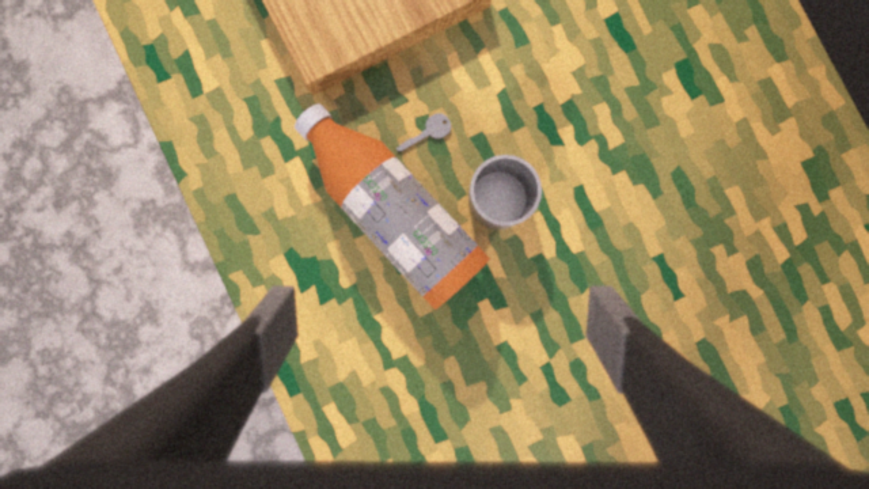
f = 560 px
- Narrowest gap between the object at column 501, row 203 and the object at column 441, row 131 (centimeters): 4.7 cm
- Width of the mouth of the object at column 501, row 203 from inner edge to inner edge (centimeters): 5.1 cm
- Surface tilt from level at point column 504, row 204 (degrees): 0°
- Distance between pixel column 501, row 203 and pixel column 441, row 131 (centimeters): 8.4 cm
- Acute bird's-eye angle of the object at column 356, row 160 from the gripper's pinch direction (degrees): 47°
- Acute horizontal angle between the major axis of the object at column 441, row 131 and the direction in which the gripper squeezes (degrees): 30°
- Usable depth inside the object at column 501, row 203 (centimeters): 4.9 cm
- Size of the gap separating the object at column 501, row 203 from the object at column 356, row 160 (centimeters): 1.7 cm
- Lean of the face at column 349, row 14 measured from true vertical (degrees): 90°
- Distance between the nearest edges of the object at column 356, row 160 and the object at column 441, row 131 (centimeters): 1.7 cm
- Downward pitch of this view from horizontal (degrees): 86°
